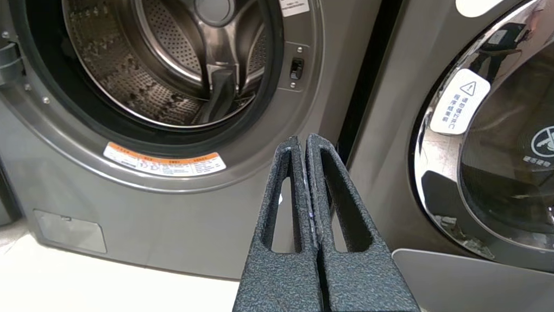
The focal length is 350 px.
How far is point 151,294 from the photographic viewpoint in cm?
85.9

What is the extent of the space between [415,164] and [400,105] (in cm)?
11.0

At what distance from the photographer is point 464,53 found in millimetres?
494

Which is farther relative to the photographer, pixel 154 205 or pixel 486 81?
pixel 154 205

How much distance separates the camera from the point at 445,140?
0.564m

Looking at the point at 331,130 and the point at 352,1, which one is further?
the point at 331,130

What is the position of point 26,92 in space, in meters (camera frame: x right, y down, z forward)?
(-0.467, -0.118, 0.658)

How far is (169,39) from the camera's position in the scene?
1.097 meters

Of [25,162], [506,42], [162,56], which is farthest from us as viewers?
[162,56]

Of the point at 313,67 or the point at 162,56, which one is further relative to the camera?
the point at 162,56

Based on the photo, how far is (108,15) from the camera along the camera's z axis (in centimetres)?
97.8

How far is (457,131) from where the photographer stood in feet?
1.813

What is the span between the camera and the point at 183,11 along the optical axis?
3.458ft

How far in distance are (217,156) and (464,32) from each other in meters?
0.472

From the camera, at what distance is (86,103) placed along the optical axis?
699 millimetres

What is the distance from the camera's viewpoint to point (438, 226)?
2.182 feet

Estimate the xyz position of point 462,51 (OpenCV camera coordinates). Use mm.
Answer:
(257, -145, 493)

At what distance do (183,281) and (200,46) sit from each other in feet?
2.272

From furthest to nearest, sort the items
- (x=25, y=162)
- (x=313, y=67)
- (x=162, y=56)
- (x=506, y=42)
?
1. (x=162, y=56)
2. (x=25, y=162)
3. (x=313, y=67)
4. (x=506, y=42)

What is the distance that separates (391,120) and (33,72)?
641 millimetres

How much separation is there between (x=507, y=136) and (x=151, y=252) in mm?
778

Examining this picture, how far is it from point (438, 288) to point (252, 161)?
0.473 metres

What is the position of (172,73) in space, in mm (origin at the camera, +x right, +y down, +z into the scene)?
(-330, -263, 1122)
